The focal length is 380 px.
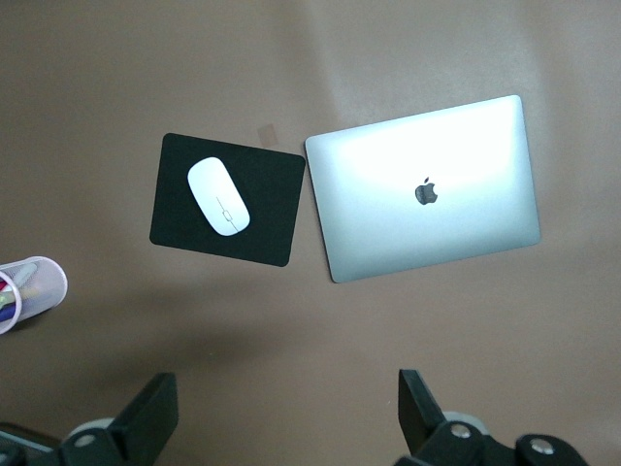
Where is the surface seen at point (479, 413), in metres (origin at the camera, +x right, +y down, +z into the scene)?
(0.254, 0.268, 0.569)

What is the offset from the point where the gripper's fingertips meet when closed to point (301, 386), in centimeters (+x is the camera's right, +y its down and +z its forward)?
(-0.8, 16.5, 40.6)

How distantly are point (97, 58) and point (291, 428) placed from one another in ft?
2.008

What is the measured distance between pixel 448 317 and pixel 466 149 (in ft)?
0.796

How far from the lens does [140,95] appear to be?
0.527 metres

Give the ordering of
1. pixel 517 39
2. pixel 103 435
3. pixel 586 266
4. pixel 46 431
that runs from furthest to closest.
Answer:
1. pixel 46 431
2. pixel 586 266
3. pixel 517 39
4. pixel 103 435

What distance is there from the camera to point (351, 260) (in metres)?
0.540

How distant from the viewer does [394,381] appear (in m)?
0.566

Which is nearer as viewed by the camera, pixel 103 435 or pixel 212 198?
pixel 103 435

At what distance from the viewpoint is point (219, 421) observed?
0.580m

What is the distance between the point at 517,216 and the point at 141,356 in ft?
1.944

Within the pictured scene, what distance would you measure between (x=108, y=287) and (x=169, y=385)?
0.488 meters

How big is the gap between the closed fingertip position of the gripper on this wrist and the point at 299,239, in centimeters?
38.5

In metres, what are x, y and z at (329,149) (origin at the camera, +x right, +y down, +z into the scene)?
(0.022, -0.122, 0.522)

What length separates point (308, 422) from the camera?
57.7cm

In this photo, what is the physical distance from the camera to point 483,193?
1.722 ft

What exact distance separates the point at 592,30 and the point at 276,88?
43.5cm

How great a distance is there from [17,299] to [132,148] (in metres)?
0.244

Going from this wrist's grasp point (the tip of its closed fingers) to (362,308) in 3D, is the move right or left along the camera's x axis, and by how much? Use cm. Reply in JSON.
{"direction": "right", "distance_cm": 8.2}

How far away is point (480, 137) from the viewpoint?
51.7 centimetres

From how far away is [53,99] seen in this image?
20.90 inches

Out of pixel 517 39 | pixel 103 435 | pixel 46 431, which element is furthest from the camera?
pixel 46 431

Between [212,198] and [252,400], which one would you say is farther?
[252,400]

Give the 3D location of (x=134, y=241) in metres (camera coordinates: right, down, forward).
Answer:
(-0.264, 0.006, 0.551)

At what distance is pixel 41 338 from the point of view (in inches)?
22.49

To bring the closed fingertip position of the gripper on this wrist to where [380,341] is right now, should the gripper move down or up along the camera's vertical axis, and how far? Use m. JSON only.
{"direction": "down", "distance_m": 0.093}

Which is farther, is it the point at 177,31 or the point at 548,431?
the point at 548,431
